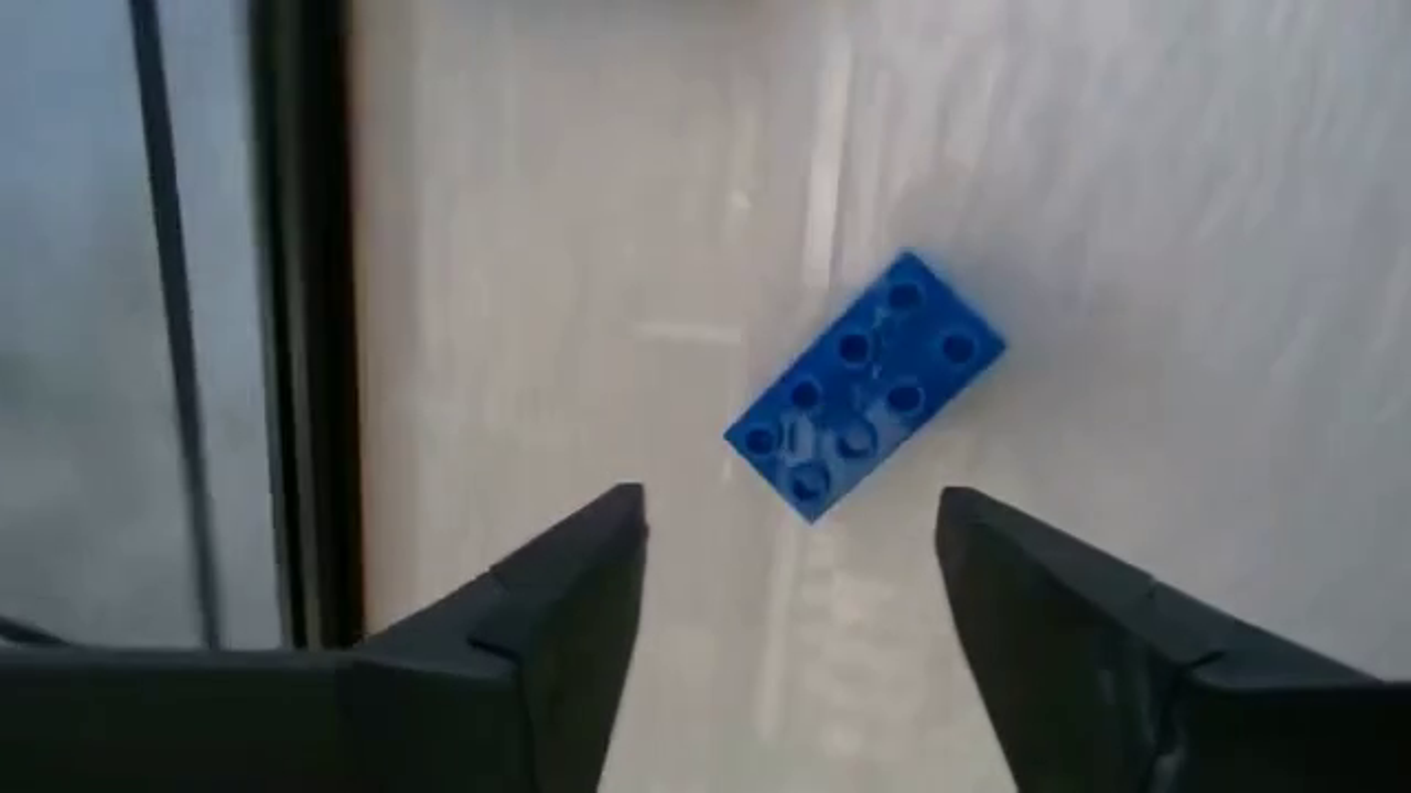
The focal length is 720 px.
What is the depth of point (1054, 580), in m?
0.07
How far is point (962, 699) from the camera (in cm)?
19.7
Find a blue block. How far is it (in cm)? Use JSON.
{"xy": [865, 386], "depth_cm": 16.6}
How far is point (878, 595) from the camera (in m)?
0.20
